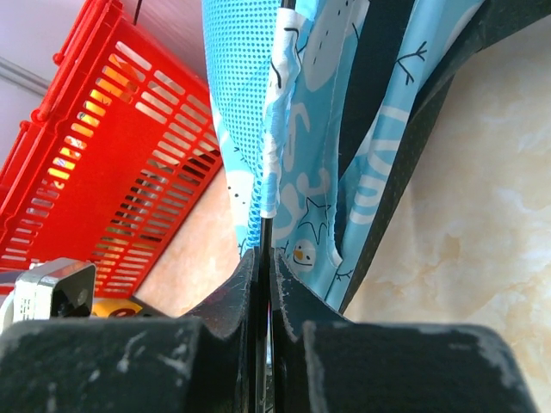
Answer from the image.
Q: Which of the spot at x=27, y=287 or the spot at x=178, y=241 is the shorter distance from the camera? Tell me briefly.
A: The spot at x=27, y=287 is closer.
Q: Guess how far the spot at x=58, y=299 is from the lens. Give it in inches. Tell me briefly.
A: The depth is 7.6 inches.
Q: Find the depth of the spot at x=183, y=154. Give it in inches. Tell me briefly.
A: The camera is 19.0 inches from the spot at x=183, y=154.
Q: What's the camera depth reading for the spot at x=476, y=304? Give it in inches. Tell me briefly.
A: It's roughly 9.0 inches from the lens.
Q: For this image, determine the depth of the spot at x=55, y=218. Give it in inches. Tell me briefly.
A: 17.3 inches or so.
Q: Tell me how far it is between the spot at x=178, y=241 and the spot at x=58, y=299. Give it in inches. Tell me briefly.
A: I get 14.3 inches.
